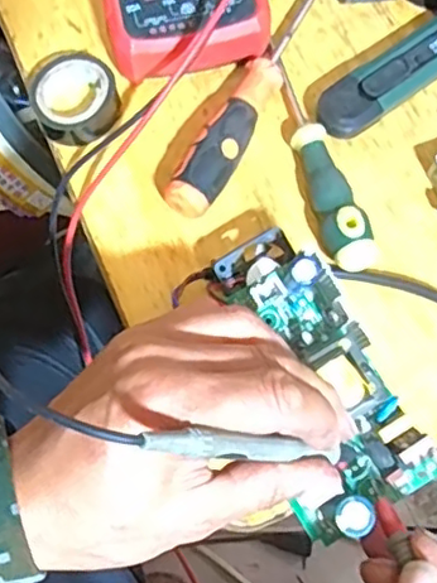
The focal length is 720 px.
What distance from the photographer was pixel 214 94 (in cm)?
41.7

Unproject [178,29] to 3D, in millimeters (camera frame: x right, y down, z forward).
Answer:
(-21, -138, 390)

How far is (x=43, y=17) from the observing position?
1.434ft

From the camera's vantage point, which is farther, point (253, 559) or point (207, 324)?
point (253, 559)

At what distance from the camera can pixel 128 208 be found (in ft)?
1.292

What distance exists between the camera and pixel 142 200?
15.61 inches

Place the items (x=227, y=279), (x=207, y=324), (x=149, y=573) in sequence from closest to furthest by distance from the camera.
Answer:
(x=207, y=324)
(x=227, y=279)
(x=149, y=573)

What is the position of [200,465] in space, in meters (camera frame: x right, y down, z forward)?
(-0.007, 0.065, 0.269)

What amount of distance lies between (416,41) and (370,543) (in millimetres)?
272

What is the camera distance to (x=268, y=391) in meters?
0.261

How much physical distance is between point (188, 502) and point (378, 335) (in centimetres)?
14.8

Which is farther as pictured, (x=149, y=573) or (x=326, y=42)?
(x=149, y=573)

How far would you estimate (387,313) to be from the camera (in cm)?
37.2

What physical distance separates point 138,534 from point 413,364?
0.171 m

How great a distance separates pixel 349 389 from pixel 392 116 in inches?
6.64

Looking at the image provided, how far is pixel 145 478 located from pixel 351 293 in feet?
0.547

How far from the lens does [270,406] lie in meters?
0.259

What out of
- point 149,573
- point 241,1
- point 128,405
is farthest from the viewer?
point 149,573

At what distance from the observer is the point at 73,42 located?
43.3 cm

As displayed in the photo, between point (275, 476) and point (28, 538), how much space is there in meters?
0.097

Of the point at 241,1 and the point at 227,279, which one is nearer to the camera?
the point at 227,279

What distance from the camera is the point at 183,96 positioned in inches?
16.31

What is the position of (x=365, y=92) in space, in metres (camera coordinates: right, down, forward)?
(0.079, -0.106, 0.395)
